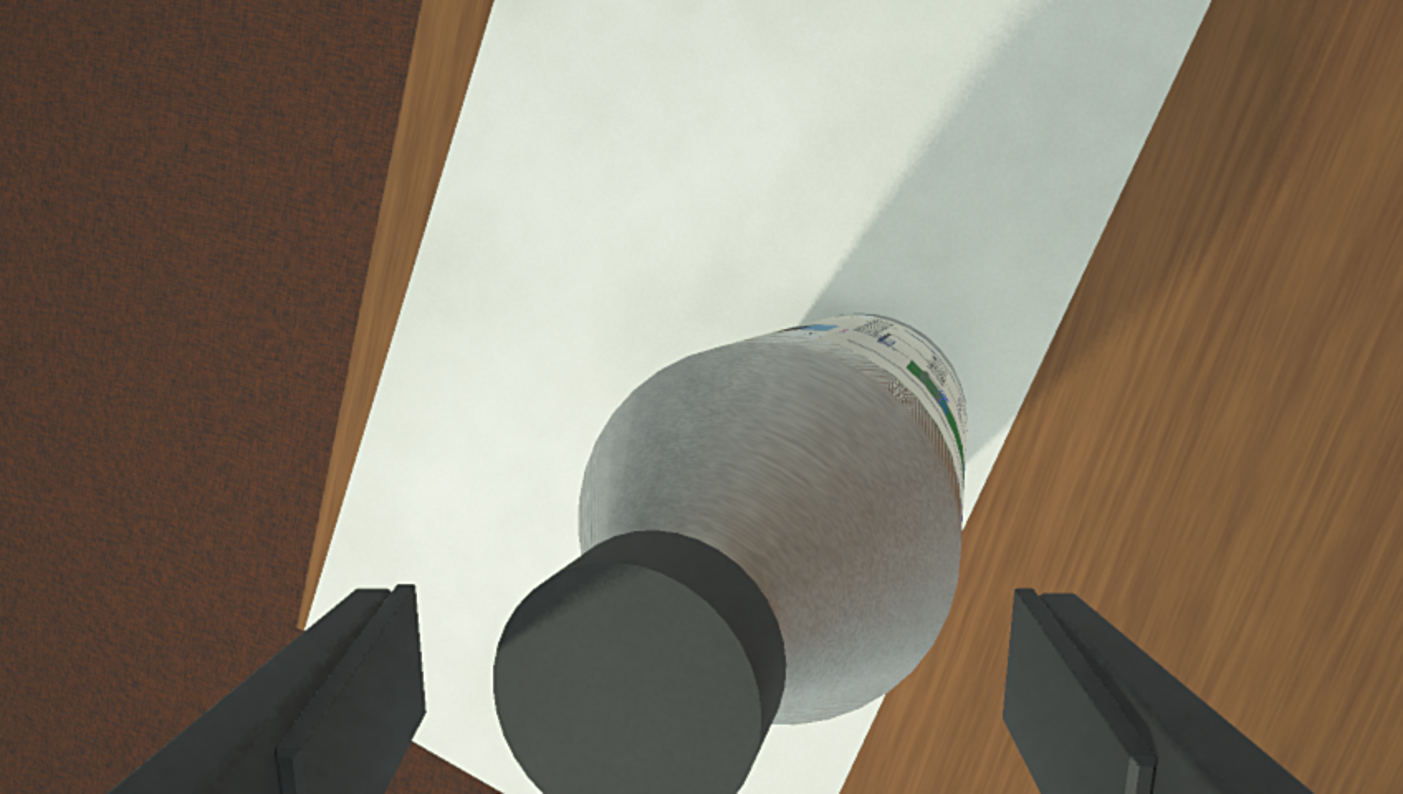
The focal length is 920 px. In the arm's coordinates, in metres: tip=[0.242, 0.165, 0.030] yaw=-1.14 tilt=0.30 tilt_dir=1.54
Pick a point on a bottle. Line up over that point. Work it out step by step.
Bottle: pixel (786, 502)
Going straight down, the gripper lands at: (737, 616)
Gap right in the image ≈ 0.002 m
Gap up in the image ≈ 0.008 m
Image right, in the arm's axes = (cos(yaw), sin(yaw)) = (cos(-1.14), sin(-1.14)) = (0.418, -0.909)
Image up, in the arm's axes = (-sin(yaw), cos(yaw)) = (0.909, 0.418)
Move = gap right × image right + gap up × image up = 0.002 × (0.418, -0.909) + 0.008 × (0.909, 0.418) = (0.008, 0.002) m
Target = tip + move = (0.242, 0.165) + (0.008, 0.002) = (0.250, 0.167) m
Distance to move = √(0.008² + 0.002²) = 0.008 m
Already lined up (within 0.02 m)? 0.008 < 0.02, so yes
